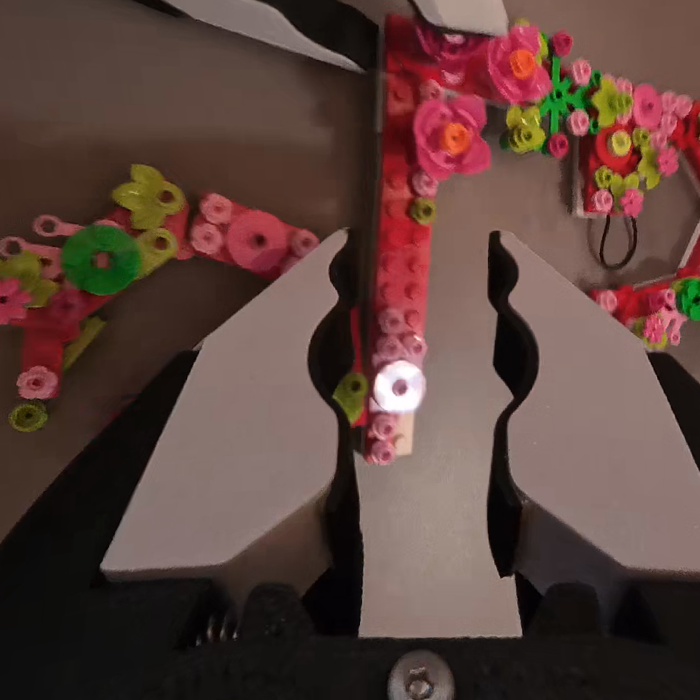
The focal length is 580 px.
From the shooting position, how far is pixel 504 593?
209mm

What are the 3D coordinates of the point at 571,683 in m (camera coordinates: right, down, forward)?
(0.020, 0.029, 0.052)

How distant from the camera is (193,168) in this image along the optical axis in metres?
0.16

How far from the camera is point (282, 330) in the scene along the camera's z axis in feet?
0.33

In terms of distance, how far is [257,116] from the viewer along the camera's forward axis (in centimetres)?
16.2

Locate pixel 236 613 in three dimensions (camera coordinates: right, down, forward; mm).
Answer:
(-12, 29, 72)

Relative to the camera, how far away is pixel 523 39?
0.15 meters

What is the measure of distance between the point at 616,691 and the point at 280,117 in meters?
0.16

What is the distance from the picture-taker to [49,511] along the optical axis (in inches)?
3.07

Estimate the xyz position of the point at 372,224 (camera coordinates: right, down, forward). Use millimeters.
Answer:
(8, -41, 177)

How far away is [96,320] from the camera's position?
0.15 metres

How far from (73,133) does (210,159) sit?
0.03m

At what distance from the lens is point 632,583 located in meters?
0.06

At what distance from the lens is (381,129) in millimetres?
157
